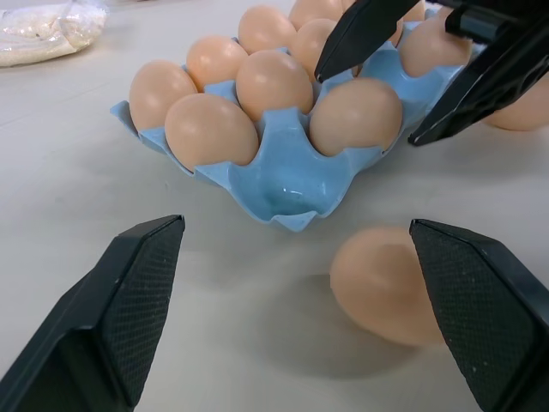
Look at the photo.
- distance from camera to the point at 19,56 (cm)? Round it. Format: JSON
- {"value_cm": 34}
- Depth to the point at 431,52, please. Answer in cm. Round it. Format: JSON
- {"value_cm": 19}
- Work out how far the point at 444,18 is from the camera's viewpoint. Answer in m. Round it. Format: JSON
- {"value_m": 0.19}
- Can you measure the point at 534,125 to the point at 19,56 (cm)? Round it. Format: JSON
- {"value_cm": 45}
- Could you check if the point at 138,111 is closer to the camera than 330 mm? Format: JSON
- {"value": true}
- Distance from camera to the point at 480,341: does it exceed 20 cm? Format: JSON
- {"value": false}
